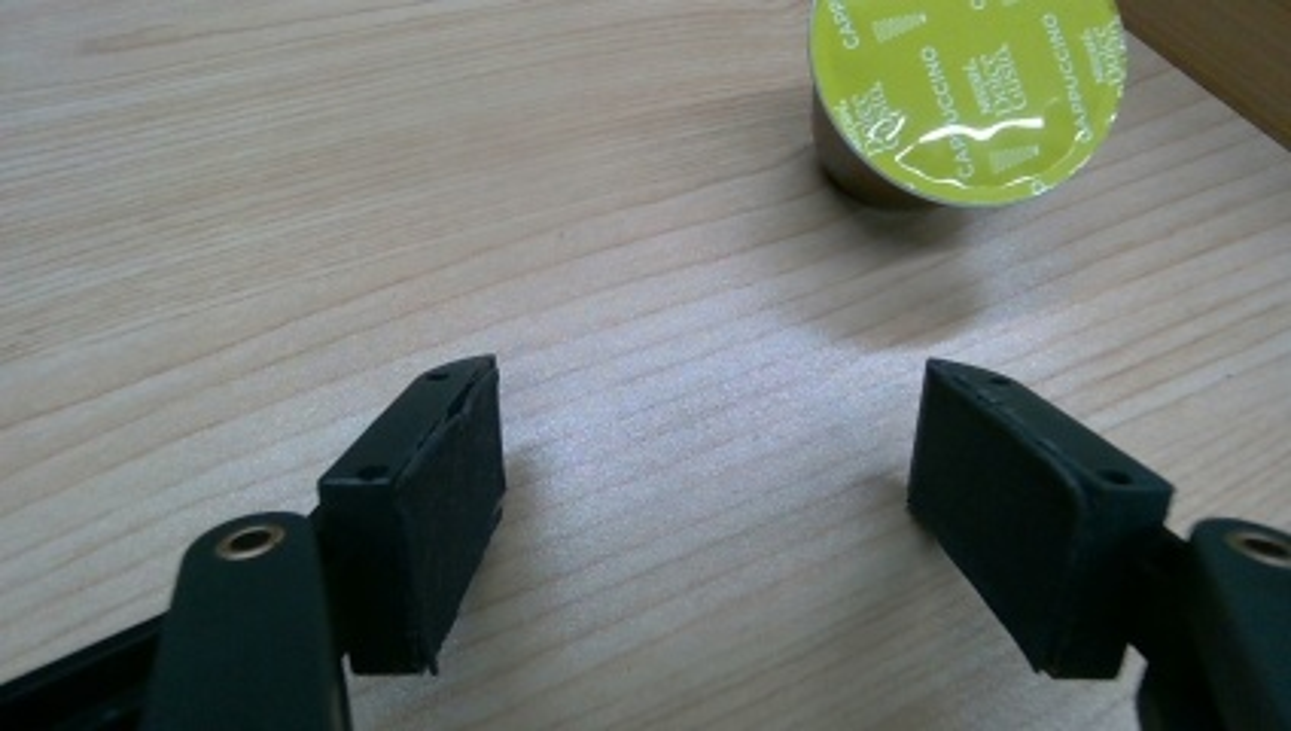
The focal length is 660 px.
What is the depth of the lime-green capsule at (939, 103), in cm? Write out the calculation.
True size ≈ 5.0 cm
Edge pixels: (814, 103), (1118, 103)
Apparent size = 1118 - 814 = 304 px
Depth = focal length × true size / apparent size = 660 × 5.0 / 304 = 10.9 cm
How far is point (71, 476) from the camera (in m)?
0.108
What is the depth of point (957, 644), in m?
0.096
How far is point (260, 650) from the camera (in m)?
0.049
